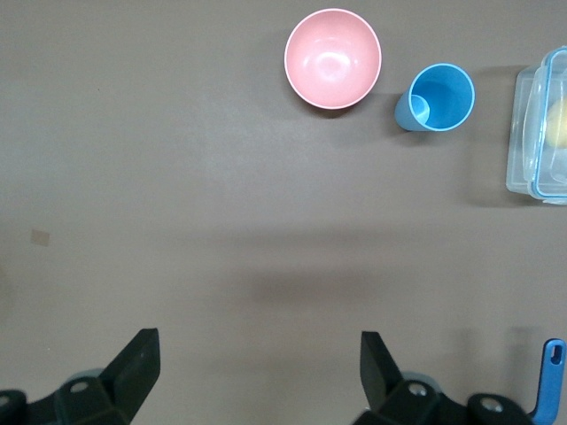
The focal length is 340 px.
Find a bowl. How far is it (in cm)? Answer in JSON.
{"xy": [333, 53], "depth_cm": 51.2}
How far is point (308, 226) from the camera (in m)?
0.555
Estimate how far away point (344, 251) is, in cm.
55.9
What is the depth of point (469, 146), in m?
0.540
